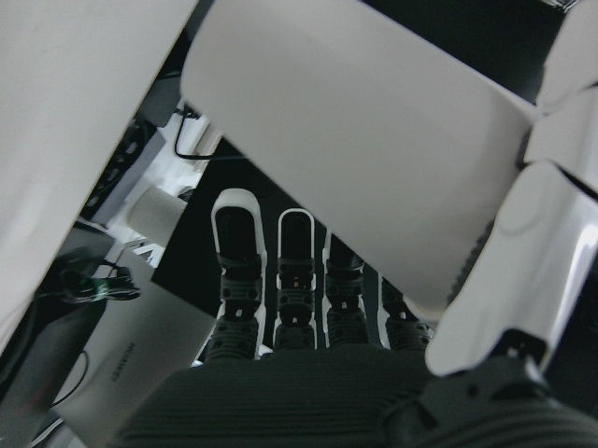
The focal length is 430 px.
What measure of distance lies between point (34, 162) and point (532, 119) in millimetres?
270

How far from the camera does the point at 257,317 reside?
0.571 ft

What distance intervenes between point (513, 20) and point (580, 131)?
1.717 ft

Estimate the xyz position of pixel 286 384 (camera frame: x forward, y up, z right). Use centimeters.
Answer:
(8.7, -3.2, -0.3)

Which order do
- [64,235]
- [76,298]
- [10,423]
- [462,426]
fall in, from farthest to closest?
[10,423] > [76,298] > [64,235] > [462,426]

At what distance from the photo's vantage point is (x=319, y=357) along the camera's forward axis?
9.6 cm

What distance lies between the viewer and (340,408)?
8.1 cm

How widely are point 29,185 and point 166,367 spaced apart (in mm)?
496

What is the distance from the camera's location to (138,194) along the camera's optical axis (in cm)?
67.1

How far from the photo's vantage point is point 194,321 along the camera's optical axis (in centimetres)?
67.6

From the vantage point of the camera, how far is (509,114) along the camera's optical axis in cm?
9.7

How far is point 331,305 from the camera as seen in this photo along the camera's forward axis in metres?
0.198

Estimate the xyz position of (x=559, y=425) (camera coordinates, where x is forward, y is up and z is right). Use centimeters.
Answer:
(6.2, -2.8, 3.7)

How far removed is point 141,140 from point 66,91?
0.903ft

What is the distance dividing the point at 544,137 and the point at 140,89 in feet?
1.038

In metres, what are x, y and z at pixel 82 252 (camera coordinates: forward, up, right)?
(0.513, -0.030, -0.258)

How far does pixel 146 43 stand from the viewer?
30.7 centimetres

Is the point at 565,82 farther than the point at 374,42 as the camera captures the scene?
No

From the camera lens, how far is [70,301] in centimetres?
46.0

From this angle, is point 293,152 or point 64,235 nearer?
point 293,152

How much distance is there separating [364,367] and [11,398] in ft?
1.791

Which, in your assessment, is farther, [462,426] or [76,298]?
[76,298]

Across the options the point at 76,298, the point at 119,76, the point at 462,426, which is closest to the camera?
the point at 462,426
